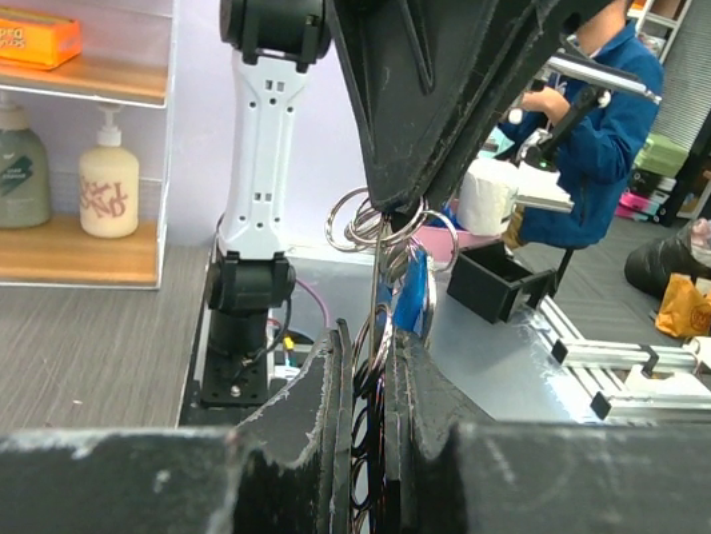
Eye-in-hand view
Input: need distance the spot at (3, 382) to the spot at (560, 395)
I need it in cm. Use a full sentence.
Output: The direct distance between the spot at (3, 382) and the spot at (560, 395) works out to 64.5 cm.
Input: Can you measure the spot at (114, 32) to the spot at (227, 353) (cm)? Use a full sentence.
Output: As the crow flies, the spot at (114, 32) to the spot at (227, 353) is 47.5 cm.
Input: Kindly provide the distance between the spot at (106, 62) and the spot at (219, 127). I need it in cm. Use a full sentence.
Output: The actual distance between the spot at (106, 62) and the spot at (219, 127) is close to 16.9 cm.
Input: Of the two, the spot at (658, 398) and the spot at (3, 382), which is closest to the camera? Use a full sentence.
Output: Of the spot at (658, 398) and the spot at (3, 382), nearest the camera position is the spot at (3, 382).
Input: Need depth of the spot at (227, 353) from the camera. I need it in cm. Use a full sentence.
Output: The spot at (227, 353) appears at a camera distance of 60.3 cm.
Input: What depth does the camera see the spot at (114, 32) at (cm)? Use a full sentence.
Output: Seen from the camera, the spot at (114, 32) lies at a depth of 73.2 cm.
